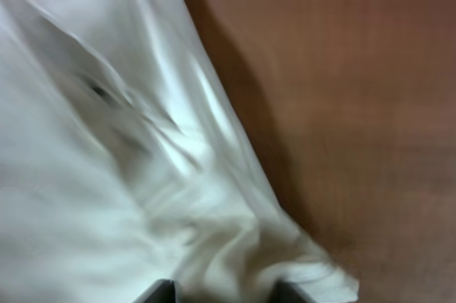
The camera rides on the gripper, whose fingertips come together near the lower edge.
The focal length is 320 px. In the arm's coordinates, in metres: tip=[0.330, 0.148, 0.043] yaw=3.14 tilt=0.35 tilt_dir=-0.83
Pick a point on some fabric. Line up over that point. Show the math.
Fabric: pixel (93, 193)
Going straight down, the gripper lands at: (252, 238)
Gap right in the picture ≈ -0.081 m
Gap up in the picture ≈ 0.014 m
Picture right, in the arm's axes = (cos(yaw), sin(yaw)) = (cos(3.14), sin(3.14)) = (-1.000, 0.002)
Picture up, in the arm's axes = (-sin(yaw), cos(yaw)) = (-0.002, -1.000)
Move = gap right · picture right + gap up · picture up = -0.081 · (-1.000, 0.002) + 0.014 · (-0.002, -1.000) = (0.081, -0.014) m
New position = tip + move = (0.330, 0.148) + (0.081, -0.014) = (0.411, 0.134) m
Distance to move = √(0.081² + (-0.014)²) = 0.082 m
Lined up before the move (within 0.02 m)? 0.082 ≥ 0.02, so no
